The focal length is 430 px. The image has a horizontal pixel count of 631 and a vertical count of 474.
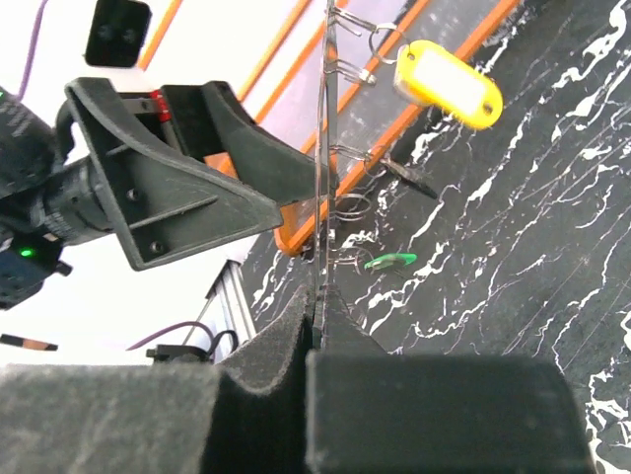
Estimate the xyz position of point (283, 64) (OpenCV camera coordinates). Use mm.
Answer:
(-44, -239, 600)

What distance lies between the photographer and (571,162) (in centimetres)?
33.8

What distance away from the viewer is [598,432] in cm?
25.3

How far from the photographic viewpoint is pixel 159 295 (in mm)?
835

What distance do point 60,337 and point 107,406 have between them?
91.2 cm

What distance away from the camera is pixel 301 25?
1.879 feet

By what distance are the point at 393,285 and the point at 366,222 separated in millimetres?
111

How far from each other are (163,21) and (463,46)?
387mm

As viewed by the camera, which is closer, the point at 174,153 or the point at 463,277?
the point at 174,153

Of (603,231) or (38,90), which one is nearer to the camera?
(603,231)

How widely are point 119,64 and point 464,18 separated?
0.43m

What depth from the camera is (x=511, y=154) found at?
0.39 metres

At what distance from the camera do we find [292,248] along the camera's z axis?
0.61 meters

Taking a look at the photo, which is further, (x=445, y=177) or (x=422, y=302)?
(x=445, y=177)

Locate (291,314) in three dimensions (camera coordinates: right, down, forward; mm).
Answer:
(-6, 20, 109)

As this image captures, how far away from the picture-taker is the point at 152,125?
268 mm

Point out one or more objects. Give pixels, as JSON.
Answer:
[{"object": "yellow plastic key tag", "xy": [446, 83]}]

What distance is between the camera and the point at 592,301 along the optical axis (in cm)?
28.5
